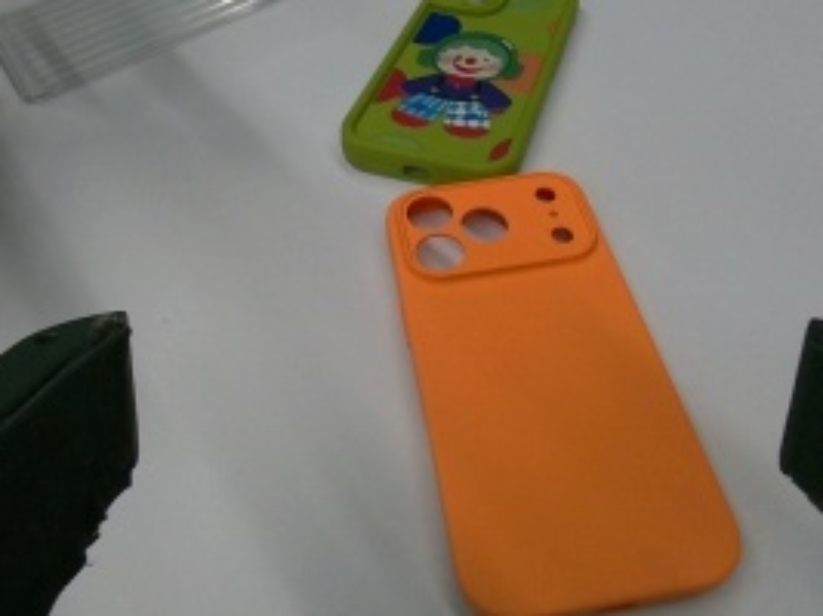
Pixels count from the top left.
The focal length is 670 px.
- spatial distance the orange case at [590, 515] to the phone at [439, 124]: 16.8 cm
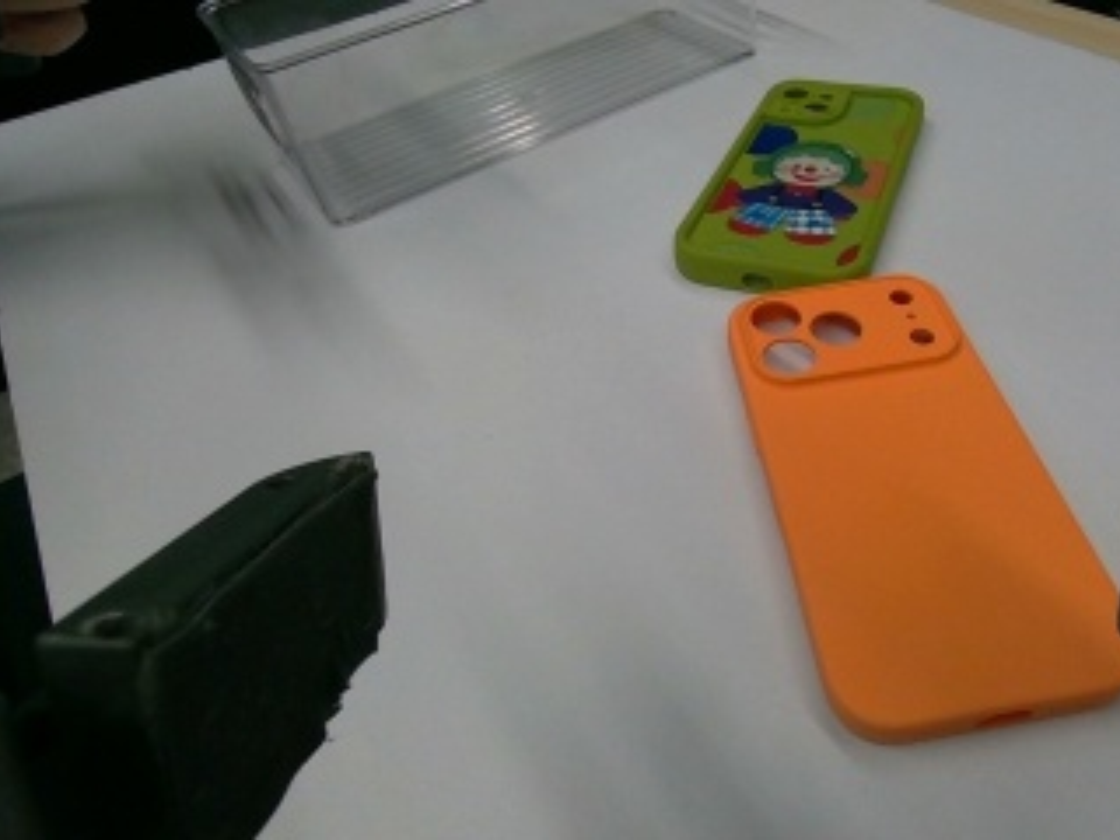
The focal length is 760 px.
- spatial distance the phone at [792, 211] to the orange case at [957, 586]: 17.1 cm
